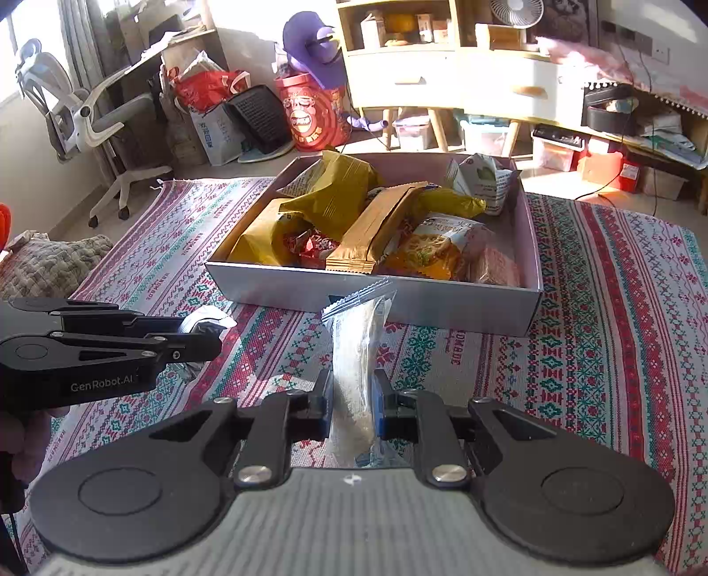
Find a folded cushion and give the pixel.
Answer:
(48, 265)

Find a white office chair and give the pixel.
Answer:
(79, 110)

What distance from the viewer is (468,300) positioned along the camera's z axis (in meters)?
0.20

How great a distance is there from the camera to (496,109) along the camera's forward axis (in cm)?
84.9

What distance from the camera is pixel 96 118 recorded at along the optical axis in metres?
1.25

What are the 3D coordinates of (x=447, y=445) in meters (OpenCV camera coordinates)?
(0.021, 0.032, 0.066)

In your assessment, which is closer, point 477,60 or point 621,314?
point 621,314

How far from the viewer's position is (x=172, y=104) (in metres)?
1.22

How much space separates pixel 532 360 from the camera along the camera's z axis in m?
0.19

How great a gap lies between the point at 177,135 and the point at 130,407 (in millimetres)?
1675

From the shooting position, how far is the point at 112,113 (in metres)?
1.04

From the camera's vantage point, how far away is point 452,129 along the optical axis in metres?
1.05

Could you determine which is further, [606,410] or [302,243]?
[302,243]

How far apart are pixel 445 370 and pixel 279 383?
11.0 centimetres

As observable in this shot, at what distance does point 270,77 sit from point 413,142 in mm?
804

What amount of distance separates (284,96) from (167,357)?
1.31m

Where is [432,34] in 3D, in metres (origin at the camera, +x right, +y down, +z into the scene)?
(0.275, -0.906, 0.825)

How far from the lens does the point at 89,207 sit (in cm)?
156.2
